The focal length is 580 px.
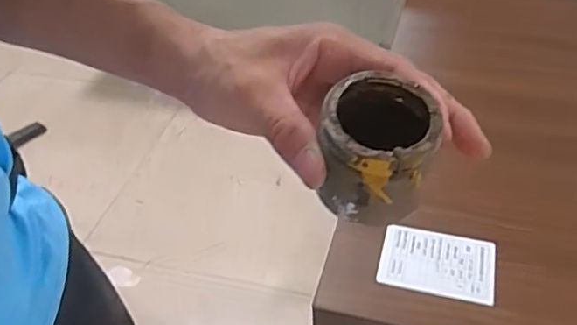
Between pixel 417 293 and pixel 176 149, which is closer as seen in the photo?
pixel 417 293

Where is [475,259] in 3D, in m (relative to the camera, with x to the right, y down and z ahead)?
(0.180, 0.094, 0.560)

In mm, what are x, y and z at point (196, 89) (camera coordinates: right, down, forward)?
(-52, -41, 324)

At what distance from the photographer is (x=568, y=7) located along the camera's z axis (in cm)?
93.0

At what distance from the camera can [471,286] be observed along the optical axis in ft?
1.76

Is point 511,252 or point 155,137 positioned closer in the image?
point 511,252

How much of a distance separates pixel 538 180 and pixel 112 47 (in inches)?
19.43

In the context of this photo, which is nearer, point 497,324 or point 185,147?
point 497,324

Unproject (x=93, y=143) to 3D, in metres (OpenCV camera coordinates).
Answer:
(-0.710, -0.070, 2.119)

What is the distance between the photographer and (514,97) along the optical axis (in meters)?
0.77

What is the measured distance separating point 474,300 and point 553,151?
26.5 cm

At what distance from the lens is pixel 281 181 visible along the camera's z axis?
190.5 centimetres

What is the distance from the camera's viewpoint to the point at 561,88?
2.523 ft

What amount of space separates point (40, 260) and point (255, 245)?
1.22 metres

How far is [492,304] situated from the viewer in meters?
0.52

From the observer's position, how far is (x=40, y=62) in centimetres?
227.1

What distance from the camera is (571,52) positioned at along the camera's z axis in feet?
2.69

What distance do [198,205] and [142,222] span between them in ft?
0.60

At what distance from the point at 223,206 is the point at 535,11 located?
1.19 metres

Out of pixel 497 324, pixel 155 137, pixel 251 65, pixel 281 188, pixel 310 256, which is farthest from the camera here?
pixel 155 137

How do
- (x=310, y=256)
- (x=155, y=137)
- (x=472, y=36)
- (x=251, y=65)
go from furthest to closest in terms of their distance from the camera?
(x=155, y=137) → (x=310, y=256) → (x=472, y=36) → (x=251, y=65)

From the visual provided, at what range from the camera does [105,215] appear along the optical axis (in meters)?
1.85

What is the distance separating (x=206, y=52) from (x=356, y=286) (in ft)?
1.01
